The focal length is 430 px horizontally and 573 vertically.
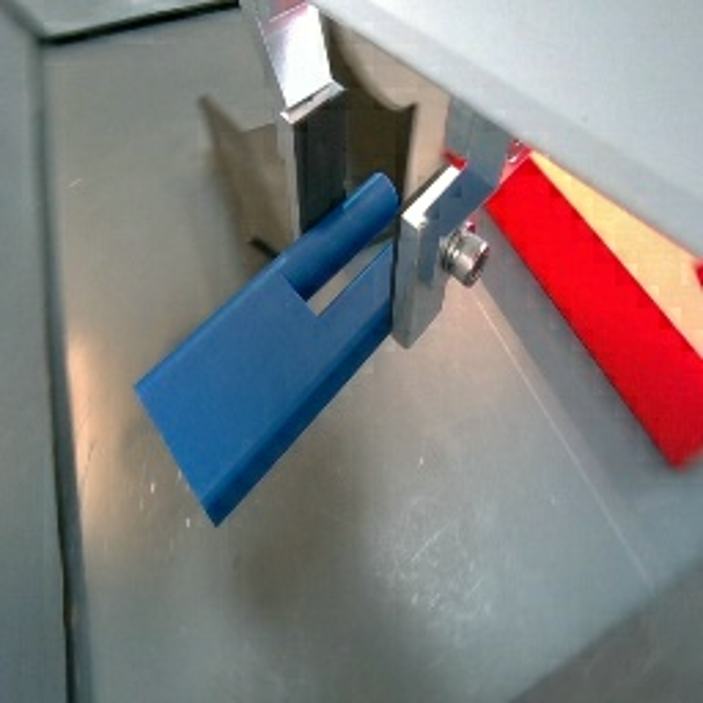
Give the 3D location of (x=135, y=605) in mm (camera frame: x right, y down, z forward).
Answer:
(-93, 86, 192)

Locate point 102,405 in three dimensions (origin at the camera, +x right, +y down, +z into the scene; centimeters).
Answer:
(-13.3, 2.2, 23.5)

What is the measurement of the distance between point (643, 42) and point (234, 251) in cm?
26.3

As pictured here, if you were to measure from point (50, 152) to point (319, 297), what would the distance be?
0.779 ft

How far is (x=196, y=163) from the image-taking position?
12.91 inches

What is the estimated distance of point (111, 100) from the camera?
1.187 feet

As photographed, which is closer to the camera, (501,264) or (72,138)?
(501,264)

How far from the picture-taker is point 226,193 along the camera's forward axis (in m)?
0.314

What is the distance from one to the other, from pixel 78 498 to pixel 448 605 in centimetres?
18.5

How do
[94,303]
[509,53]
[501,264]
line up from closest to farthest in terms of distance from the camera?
[509,53], [94,303], [501,264]

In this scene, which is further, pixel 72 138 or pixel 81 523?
pixel 72 138

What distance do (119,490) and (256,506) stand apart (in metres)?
0.070

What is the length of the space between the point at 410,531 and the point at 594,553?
9.0 centimetres

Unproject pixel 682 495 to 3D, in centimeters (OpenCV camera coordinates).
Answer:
(17.7, 5.7, 22.1)

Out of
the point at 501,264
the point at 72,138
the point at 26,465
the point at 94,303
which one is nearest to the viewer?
the point at 26,465

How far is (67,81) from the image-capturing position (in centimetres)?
37.2

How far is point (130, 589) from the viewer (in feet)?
0.638

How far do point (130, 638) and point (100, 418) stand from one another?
9.0cm

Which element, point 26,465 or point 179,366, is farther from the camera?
point 26,465

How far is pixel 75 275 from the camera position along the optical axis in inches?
10.86

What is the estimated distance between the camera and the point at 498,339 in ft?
0.863

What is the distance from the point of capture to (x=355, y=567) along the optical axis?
0.662 feet

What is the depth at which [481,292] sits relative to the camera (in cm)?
27.9
